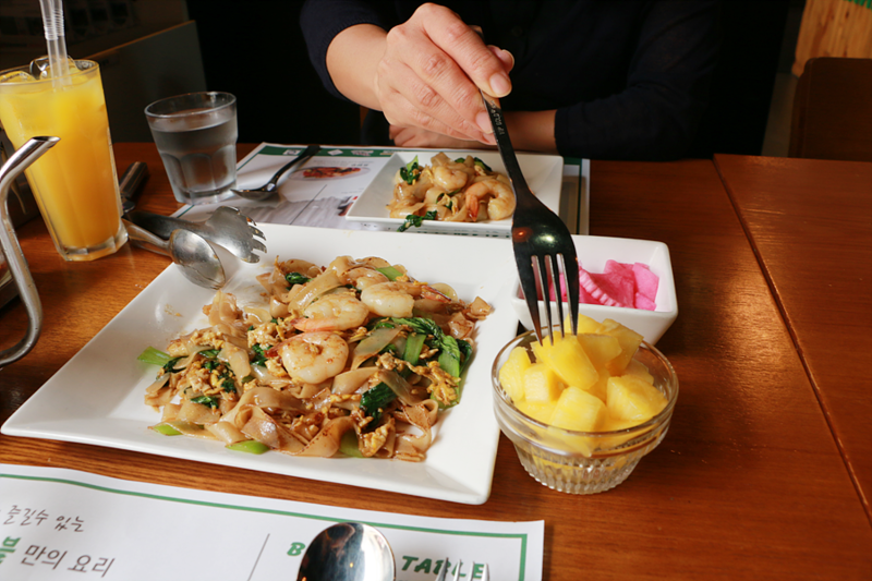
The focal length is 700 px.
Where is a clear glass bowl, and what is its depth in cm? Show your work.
Location: (582, 447)
Opposite edges: (512, 440), (667, 425)
Size in the image = √((667 − 512)² + (440 − 425)²) = 156 px
Physical size ≈ 7.8 cm
Depth = focal length × physical size / size in the image = 700 × 7.8 / 156 = 35.0 cm
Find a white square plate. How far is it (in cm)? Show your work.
Location: (383, 191)
Opposite edges: (354, 202), (561, 180)
Size in the image = √((561 − 354)² + (202 − 180)²) = 208 px
Physical size ≈ 21.0 cm
Depth = focal length × physical size / size in the image = 700 × 21.0 / 208 = 70.7 cm
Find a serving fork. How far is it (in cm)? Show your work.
Location: (536, 240)
Opposite edges: (491, 96), (565, 334)
Size in the image = √((565 − 491)² + (334 − 96)²) = 249 px
Physical size ≈ 15.2 cm
Depth = focal length × physical size / size in the image = 700 × 15.2 / 249 = 42.7 cm
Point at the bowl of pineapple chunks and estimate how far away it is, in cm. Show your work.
Location: (583, 404)
Opposite edges: (496, 413), (677, 391)
Size in the image = √((677 − 496)² + (413 − 391)²) = 182 px
Physical size ≈ 9.1 cm
Depth = focal length × physical size / size in the image = 700 × 9.1 / 182 = 35.0 cm
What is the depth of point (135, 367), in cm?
46.8
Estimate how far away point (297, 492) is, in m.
0.378
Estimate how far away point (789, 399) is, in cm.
42.9
